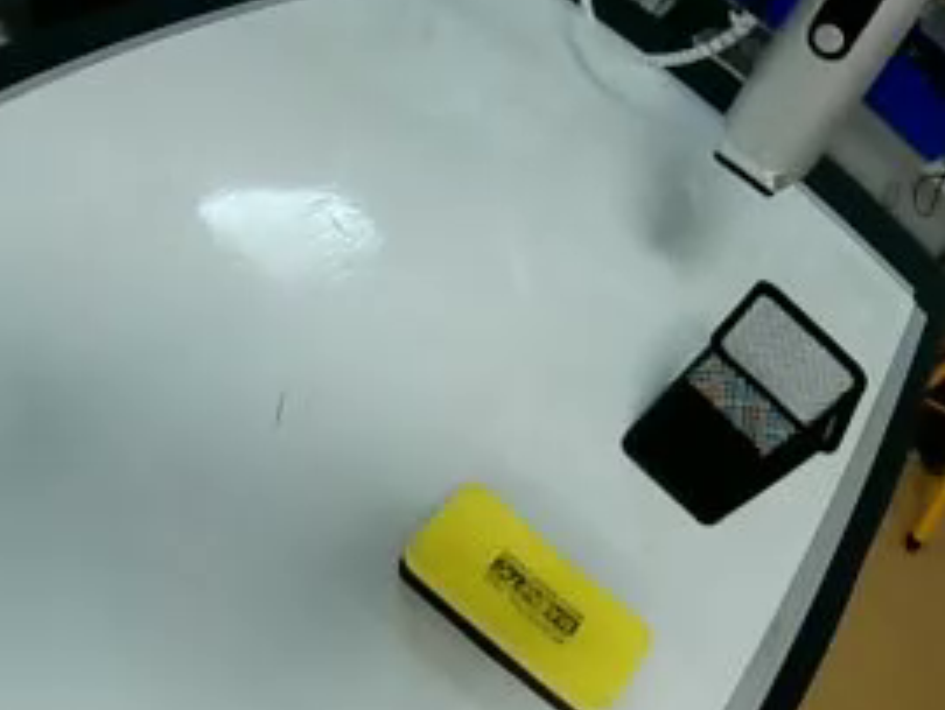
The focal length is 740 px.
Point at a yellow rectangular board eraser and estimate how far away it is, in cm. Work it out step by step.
Location: (561, 631)
Opposite edges: (430, 522), (626, 687)
Apparent size = √((626 − 430)² + (687 − 522)²) = 256 px
True size ≈ 10.9 cm
Depth = focal length × true size ÷ apparent size = 740 × 10.9 ÷ 256 = 31.5 cm
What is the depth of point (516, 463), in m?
0.370
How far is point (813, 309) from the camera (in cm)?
56.2
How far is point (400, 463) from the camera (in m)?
0.342
